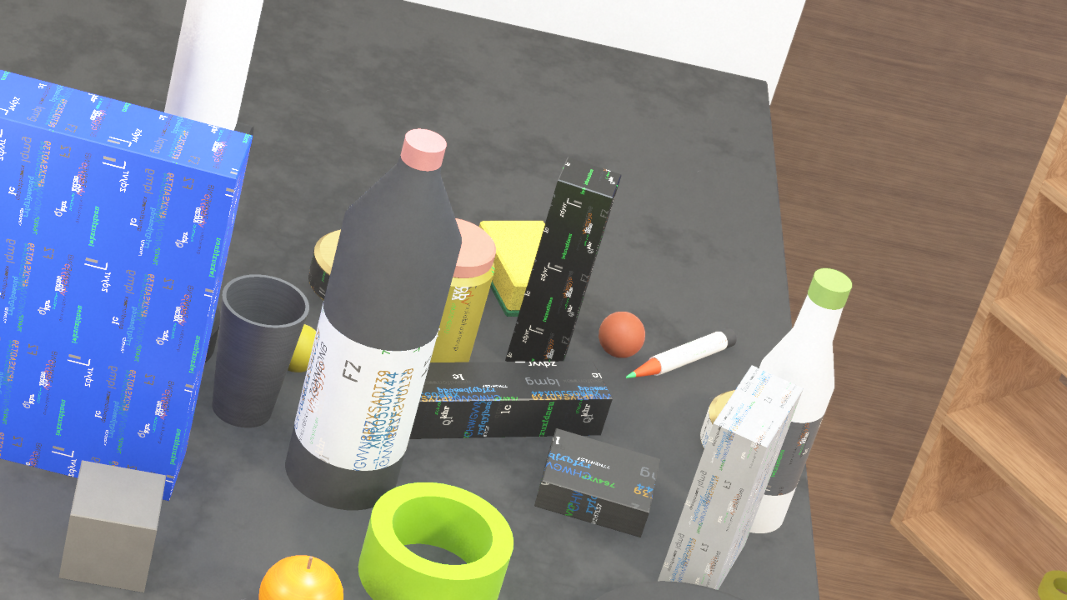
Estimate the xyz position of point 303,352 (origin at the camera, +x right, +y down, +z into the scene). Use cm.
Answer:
(-18.4, 4.2, 212.3)

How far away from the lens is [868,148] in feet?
13.595

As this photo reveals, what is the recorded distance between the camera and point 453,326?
83.72 inches

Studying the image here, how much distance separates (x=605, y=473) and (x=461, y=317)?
0.561 feet

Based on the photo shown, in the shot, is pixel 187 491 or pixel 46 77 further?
pixel 46 77

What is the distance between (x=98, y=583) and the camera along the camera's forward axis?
1891 millimetres

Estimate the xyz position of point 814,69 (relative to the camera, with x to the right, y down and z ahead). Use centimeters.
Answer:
(45.6, -37.5, 431.3)

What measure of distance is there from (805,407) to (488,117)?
61.3 centimetres

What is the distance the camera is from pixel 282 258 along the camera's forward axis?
2272 mm

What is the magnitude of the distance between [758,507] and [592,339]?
256 millimetres

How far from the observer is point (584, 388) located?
2155 mm

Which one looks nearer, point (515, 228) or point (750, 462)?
point (750, 462)

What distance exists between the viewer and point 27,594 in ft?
6.126

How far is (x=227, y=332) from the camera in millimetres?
2025

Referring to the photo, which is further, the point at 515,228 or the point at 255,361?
the point at 515,228

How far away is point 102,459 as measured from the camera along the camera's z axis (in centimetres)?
196.7

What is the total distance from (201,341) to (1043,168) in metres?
1.437
